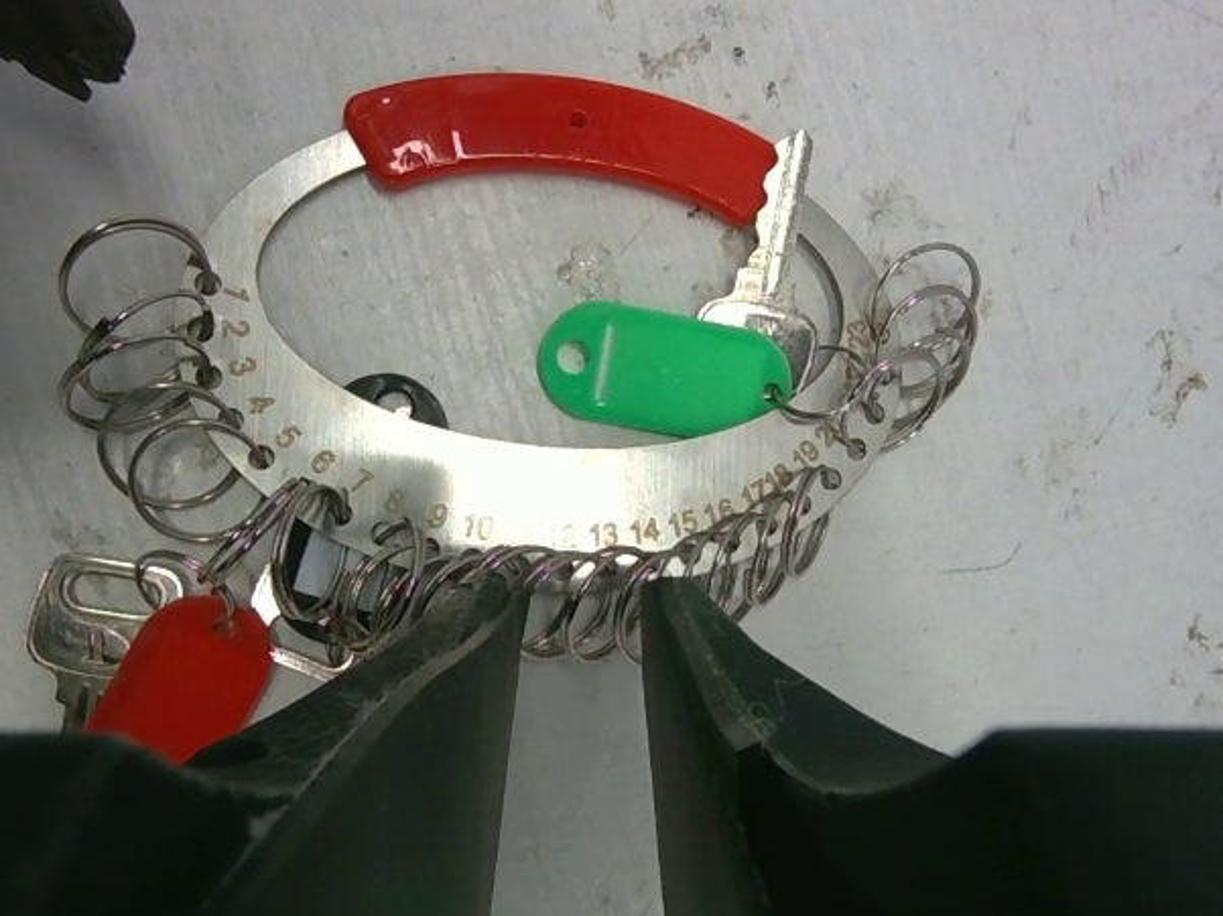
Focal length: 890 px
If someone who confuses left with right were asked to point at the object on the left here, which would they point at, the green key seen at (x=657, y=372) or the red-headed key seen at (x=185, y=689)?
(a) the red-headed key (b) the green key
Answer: b
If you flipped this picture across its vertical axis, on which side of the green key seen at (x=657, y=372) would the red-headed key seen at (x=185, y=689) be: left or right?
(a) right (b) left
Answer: a
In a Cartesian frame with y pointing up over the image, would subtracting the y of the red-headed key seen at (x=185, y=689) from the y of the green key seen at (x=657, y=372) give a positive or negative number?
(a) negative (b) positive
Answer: b
